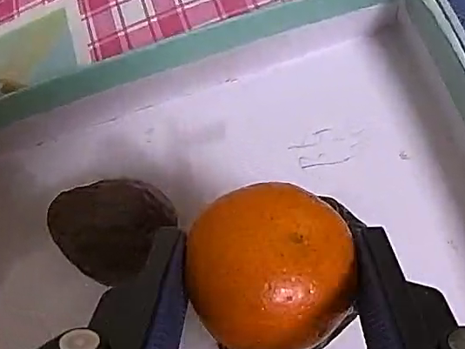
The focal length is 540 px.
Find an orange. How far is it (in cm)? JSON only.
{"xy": [270, 255], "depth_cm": 9.7}
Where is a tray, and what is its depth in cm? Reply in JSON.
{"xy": [348, 94], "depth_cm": 19.0}
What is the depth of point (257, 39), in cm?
18.5
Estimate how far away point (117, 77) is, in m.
0.18
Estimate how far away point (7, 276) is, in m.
0.17
